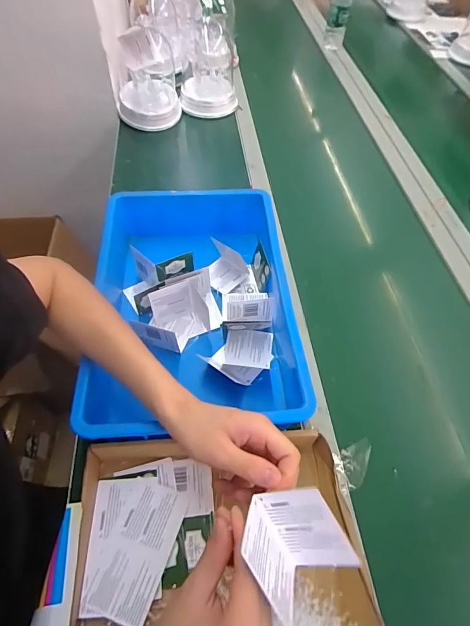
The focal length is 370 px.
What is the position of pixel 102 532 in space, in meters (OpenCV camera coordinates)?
(-0.147, 0.242, 0.406)

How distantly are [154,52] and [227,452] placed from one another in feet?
2.74

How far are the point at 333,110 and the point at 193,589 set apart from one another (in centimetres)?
213.3

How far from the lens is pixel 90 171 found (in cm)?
105.3

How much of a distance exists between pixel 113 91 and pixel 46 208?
421 mm

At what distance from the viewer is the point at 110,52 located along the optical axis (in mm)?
844

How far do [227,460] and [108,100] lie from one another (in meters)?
0.93

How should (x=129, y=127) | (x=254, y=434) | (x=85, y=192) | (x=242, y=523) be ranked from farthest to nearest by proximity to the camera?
(x=85, y=192)
(x=129, y=127)
(x=254, y=434)
(x=242, y=523)

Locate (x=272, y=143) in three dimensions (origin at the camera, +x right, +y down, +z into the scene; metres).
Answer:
(0.224, -1.009, 2.189)

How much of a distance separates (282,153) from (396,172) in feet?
4.43

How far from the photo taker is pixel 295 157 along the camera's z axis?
211.0 centimetres

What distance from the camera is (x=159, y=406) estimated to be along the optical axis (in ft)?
1.19

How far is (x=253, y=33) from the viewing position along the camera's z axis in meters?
1.91

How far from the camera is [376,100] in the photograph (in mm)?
1057

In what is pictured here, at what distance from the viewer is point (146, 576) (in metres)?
0.38

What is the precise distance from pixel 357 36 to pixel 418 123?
0.57 meters

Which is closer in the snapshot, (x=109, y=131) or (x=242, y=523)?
(x=242, y=523)

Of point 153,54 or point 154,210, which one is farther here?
point 153,54

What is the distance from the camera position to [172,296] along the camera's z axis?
54.6 cm

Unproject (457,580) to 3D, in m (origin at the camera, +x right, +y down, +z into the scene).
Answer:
(0.312, 0.376, 0.516)

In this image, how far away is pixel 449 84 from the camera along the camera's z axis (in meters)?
1.31

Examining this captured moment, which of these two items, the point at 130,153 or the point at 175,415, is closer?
the point at 175,415

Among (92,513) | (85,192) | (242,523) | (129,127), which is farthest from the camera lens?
(85,192)
